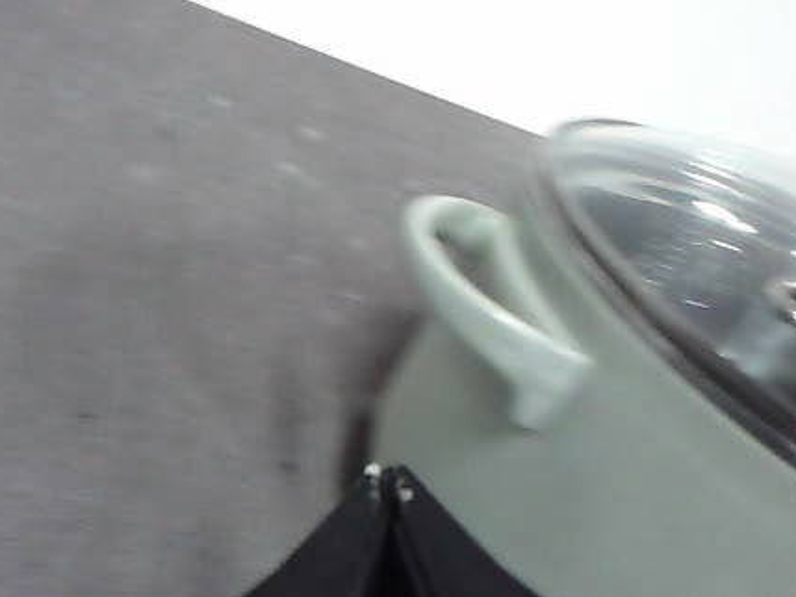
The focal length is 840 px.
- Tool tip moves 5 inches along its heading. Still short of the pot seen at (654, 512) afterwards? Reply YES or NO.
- NO.
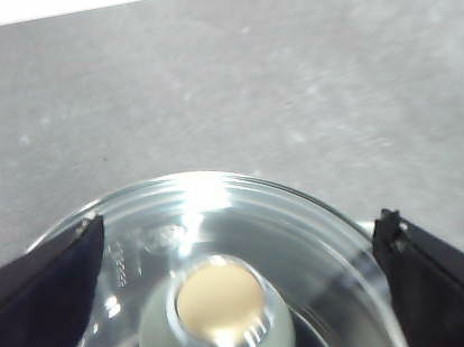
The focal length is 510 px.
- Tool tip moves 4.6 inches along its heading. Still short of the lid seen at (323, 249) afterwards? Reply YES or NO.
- YES.
